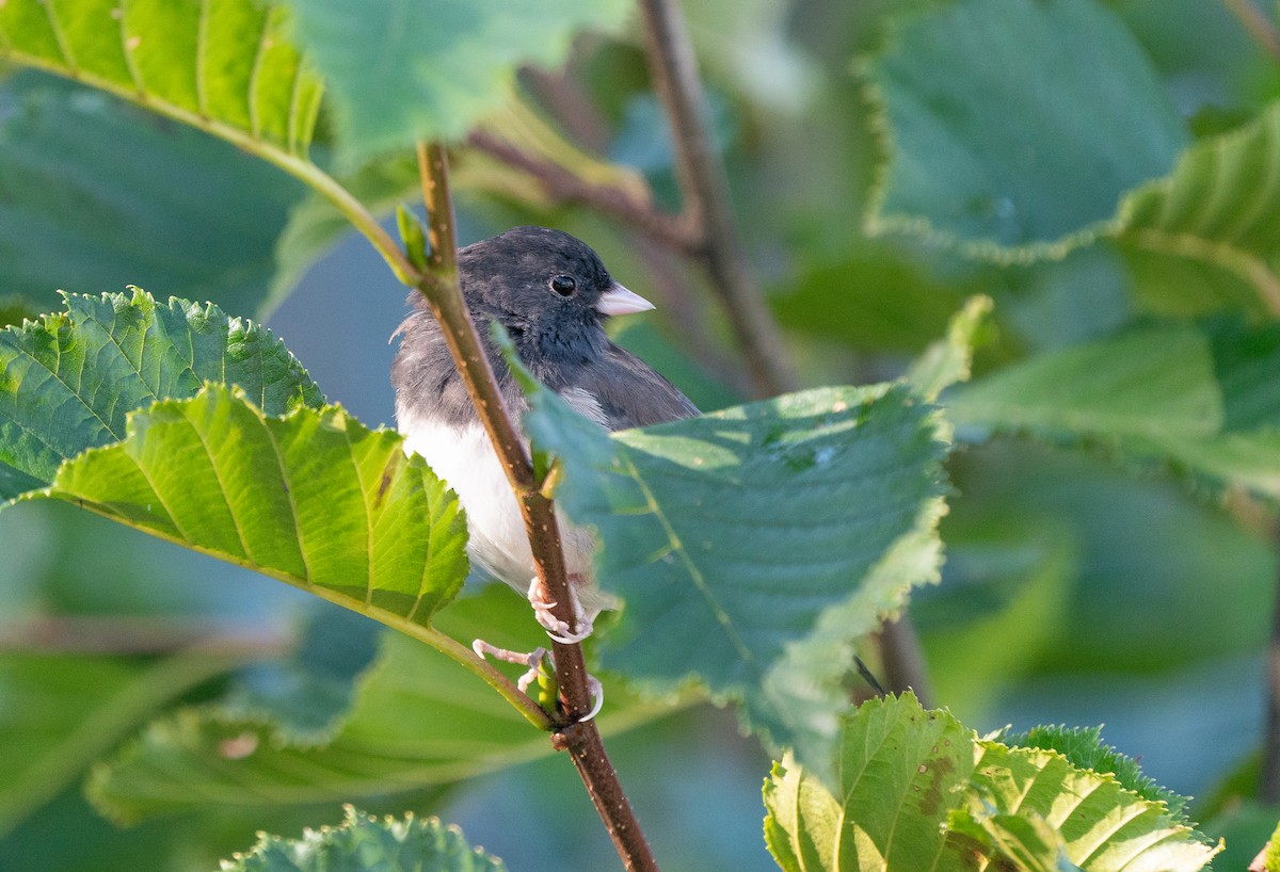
Query: How far into the scene is pixel column 1025, row 206, counting from the camera in centimeters?
Result: Close to 48.8 cm.
Query: What depth would a depth sensor at the camera report for the bird in centimeters?
Result: 47.6 cm or so.
Query: What's the length of the vector from pixel column 74, row 54 to the green leaf @ column 365, row 749 in centimeters?
Result: 23.7 cm or so.
Query: Find which of pixel column 74, row 54 and the green leaf @ column 365, row 749 lies farther from the camera.
Result: The farther one is the green leaf @ column 365, row 749.
